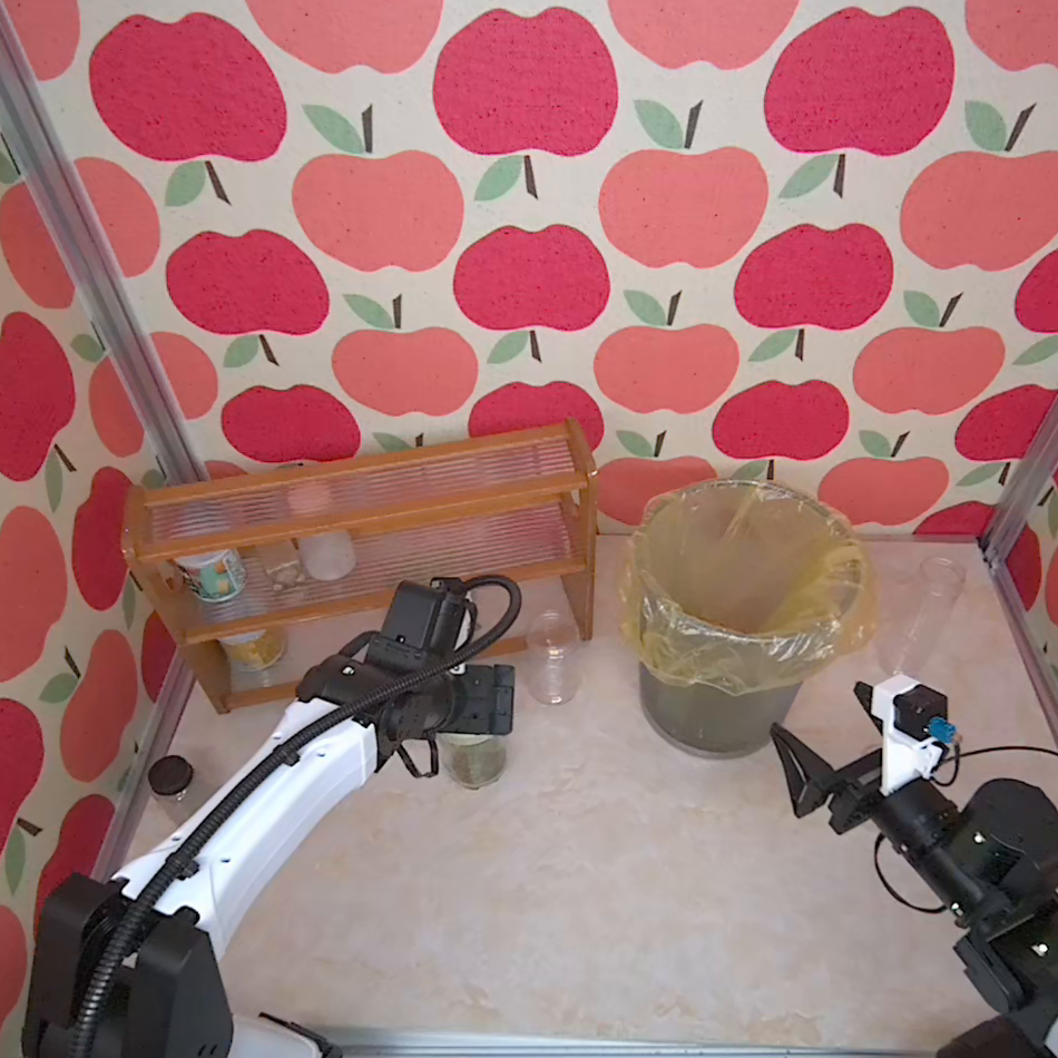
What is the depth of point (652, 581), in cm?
82.6
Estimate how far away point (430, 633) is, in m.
0.658
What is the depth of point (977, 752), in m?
0.616
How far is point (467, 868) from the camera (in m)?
0.916
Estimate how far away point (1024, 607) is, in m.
1.213
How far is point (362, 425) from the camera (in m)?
1.129
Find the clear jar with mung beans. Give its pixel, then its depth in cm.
(552, 636), 99.3 cm
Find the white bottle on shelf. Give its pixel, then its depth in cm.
(327, 555), 97.1 cm
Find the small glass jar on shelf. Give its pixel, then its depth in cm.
(290, 583), 96.4 cm
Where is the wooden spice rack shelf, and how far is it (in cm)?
(226, 566), 93.0 cm
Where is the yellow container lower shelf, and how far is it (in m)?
(258, 648), 1.034 m
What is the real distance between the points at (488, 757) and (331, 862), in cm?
21.0
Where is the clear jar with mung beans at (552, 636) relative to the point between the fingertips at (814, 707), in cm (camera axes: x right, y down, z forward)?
-23.9, -5.8, 25.8
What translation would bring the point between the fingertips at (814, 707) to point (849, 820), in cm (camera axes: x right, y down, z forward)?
0.8, 8.5, -6.5
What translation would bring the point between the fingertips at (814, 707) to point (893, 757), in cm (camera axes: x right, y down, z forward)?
2.9, 2.7, -10.3
